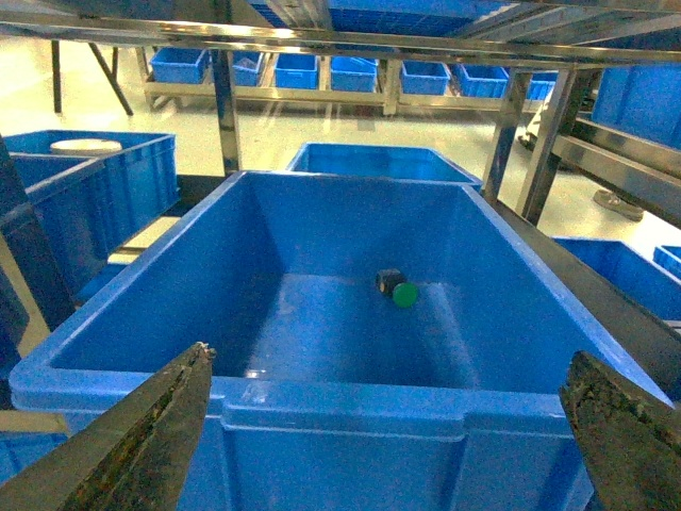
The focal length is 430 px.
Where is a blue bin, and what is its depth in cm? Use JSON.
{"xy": [338, 369], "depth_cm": 51.5}
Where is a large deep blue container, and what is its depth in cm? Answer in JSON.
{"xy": [636, 101], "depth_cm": 91.5}
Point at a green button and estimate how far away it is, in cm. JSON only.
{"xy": [405, 293], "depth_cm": 63.2}
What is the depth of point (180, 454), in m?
0.086
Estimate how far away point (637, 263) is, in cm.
121.7
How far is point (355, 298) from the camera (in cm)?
65.0
